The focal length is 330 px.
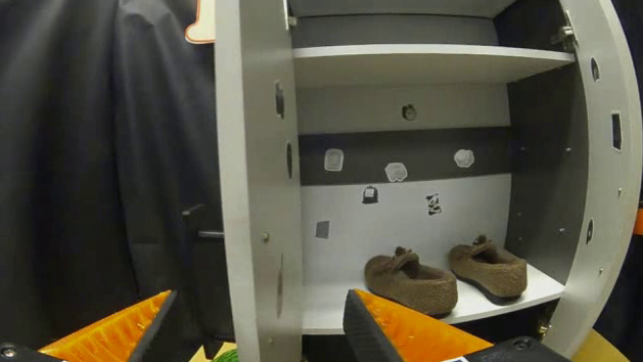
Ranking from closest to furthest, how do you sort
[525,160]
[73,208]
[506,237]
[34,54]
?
[34,54], [73,208], [525,160], [506,237]

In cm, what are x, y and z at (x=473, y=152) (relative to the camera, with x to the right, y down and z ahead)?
(34.7, -6.3, 68.0)

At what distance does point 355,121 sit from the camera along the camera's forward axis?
0.67 m

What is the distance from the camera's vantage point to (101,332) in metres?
0.09

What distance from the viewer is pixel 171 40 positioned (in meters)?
0.64

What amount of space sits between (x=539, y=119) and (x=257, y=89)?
1.970ft

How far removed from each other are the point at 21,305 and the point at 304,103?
0.72 m

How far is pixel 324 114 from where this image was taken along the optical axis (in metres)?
0.67

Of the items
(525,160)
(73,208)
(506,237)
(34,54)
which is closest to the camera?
(34,54)

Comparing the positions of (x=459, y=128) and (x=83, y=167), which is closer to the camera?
(x=83, y=167)

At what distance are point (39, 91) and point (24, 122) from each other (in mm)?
78

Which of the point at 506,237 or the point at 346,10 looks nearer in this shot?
the point at 346,10

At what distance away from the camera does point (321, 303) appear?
0.53m

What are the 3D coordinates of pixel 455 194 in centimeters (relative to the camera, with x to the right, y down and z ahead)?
(30.3, 4.0, 69.4)

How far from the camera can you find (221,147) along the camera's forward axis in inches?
6.25

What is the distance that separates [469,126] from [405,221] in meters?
0.28

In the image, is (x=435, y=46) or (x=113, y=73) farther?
(x=113, y=73)

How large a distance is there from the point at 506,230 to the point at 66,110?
1.02 m

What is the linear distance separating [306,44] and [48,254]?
705mm

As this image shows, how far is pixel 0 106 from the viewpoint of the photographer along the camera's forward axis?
12.82 inches

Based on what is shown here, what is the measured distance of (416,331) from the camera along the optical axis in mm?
112

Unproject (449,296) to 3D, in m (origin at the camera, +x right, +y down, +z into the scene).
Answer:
(0.190, 0.188, 0.423)

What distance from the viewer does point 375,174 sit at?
687 millimetres
